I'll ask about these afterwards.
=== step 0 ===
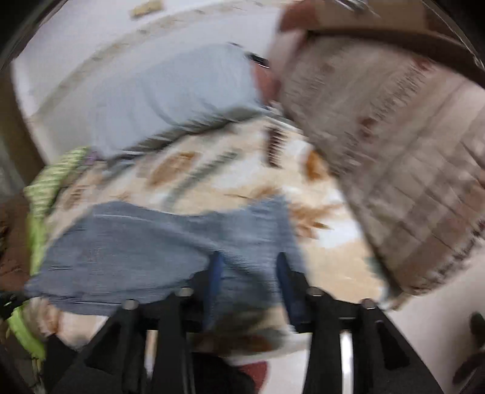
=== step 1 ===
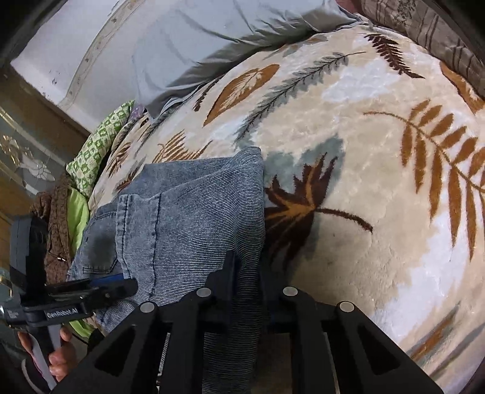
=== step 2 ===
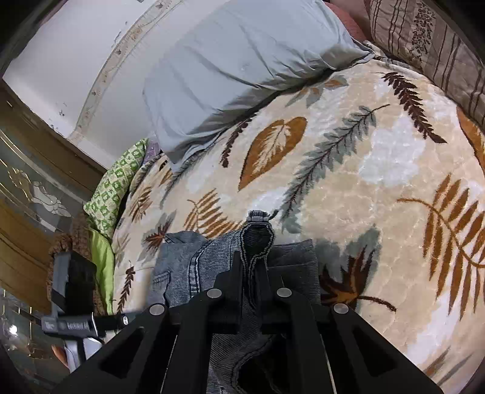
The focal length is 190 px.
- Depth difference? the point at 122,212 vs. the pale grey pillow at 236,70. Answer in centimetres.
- By about 34.2 centimeters.
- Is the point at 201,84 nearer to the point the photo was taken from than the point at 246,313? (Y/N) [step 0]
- N
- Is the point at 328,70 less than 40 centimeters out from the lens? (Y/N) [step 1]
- Y
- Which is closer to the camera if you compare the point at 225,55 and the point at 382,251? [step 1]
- I'd say the point at 382,251.
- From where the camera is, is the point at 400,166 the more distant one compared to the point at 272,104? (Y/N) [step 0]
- N
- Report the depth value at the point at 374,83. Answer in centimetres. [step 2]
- Depth: 22.8 centimeters.
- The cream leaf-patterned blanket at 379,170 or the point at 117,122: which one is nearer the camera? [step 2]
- The cream leaf-patterned blanket at 379,170 is the nearer one.
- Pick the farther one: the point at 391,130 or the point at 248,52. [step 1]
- The point at 248,52 is the more distant one.
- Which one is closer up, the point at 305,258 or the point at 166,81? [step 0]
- Should be the point at 305,258.
